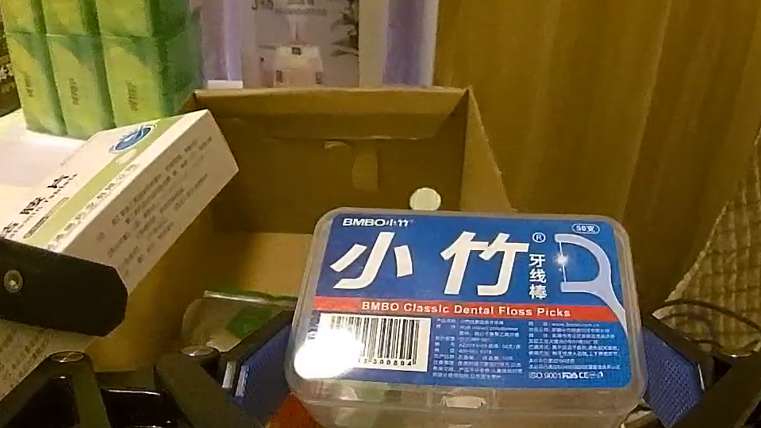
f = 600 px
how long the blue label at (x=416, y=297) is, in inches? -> Approximately 2.8 inches.
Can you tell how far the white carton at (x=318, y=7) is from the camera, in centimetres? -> About 56.2 centimetres.
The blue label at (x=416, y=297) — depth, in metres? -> It's 0.126 metres away.
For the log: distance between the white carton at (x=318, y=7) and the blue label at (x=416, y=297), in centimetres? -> It comes to 49.7 centimetres.
